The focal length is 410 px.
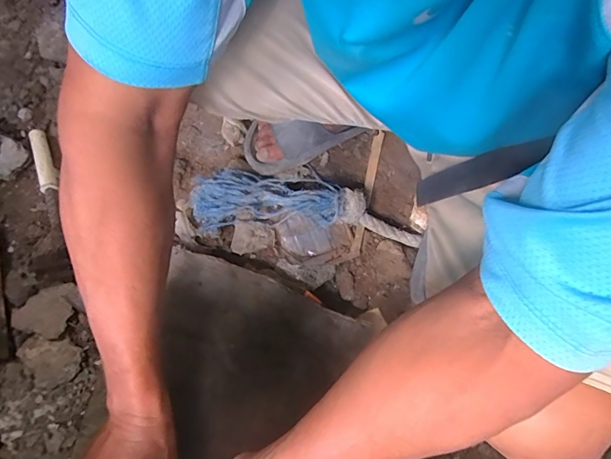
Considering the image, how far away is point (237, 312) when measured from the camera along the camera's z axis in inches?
25.64

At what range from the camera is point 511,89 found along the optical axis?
260mm

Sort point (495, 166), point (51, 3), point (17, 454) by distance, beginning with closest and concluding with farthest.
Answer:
point (495, 166) → point (17, 454) → point (51, 3)

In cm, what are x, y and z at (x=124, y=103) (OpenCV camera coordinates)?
(-12.3, -8.6, 27.8)

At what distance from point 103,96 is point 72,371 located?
50.9cm

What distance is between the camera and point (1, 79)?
29.25 inches

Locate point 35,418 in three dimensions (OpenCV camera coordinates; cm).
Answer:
(-39.9, 27.9, 60.5)

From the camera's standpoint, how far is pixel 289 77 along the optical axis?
15.51 inches

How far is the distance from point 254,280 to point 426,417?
445mm

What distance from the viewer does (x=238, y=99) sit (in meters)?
0.384

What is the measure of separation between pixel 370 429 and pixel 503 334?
113 millimetres

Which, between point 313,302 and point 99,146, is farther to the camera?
point 313,302

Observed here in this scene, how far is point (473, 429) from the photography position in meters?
0.249

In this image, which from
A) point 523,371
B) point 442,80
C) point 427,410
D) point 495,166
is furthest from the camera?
point 495,166

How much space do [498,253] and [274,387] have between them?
1.501 feet

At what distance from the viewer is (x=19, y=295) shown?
25.22 inches

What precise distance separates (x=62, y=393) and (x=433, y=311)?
607mm

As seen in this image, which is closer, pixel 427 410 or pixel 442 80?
pixel 427 410

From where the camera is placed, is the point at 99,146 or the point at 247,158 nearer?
the point at 99,146

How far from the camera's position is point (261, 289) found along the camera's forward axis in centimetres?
66.7

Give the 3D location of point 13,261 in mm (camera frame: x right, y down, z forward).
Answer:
(-488, 54, 683)

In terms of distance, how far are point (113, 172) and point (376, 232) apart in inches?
19.49

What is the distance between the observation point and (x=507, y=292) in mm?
229
